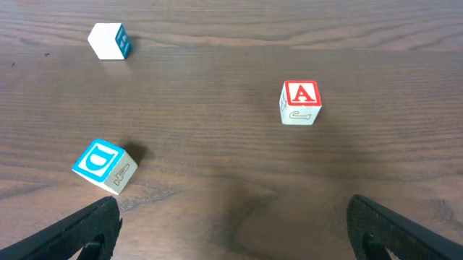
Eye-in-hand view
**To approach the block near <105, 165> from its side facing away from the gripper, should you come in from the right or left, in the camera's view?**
Left.

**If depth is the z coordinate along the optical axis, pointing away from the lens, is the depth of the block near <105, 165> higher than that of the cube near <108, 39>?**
No.

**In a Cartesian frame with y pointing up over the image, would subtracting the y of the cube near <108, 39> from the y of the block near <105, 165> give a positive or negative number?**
Negative.

